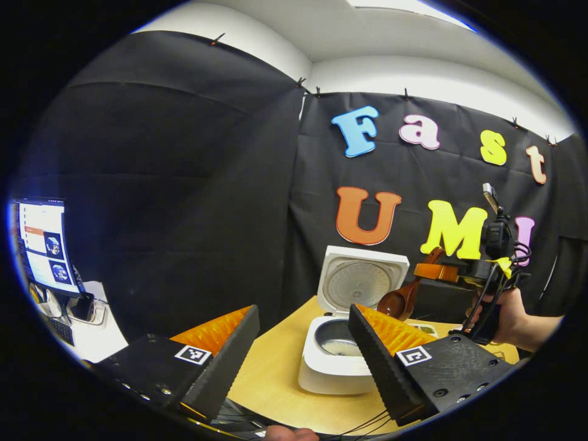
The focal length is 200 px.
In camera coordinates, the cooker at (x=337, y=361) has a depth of 27.1 cm.
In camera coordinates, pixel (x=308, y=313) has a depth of 68.7 cm.
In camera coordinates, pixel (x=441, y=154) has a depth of 69.2 cm.
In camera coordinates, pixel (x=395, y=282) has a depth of 43.7 cm.
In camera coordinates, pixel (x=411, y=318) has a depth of 70.0 cm.
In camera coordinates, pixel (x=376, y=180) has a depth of 85.7 cm.
